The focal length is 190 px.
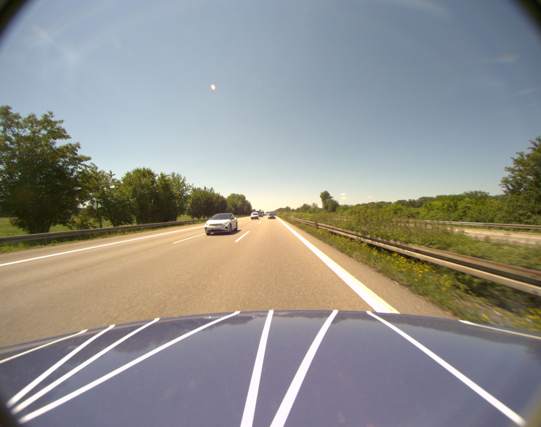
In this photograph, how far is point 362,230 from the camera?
6.96 metres

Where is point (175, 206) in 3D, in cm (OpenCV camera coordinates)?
(-1679, -153, 3327)

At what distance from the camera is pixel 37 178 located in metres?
14.2

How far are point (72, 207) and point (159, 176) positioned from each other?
15.2m

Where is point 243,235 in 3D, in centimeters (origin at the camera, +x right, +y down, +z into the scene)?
(-212, 148, 1437)

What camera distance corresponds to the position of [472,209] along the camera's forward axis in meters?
24.1

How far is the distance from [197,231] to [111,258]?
10.4 m

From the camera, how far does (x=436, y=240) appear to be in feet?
16.0

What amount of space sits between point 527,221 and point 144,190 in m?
43.4

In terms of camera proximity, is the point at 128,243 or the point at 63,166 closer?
the point at 128,243

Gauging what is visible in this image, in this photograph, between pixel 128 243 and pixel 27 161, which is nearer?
pixel 128 243

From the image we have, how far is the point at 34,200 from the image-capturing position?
13973 mm

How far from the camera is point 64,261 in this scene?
744 centimetres

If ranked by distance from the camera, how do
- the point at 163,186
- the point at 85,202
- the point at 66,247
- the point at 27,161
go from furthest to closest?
the point at 163,186
the point at 85,202
the point at 27,161
the point at 66,247

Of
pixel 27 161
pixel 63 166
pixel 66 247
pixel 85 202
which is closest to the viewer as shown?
pixel 66 247

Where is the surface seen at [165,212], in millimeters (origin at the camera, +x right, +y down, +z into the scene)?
(-18545, -449, 33153)

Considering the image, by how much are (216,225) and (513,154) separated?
31.9 metres

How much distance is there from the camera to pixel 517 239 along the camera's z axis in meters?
13.1

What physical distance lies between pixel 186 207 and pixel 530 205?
1890 inches

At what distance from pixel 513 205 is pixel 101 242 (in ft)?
126

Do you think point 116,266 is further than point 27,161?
No

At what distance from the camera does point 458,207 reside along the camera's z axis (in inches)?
1043

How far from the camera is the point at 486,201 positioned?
2325cm
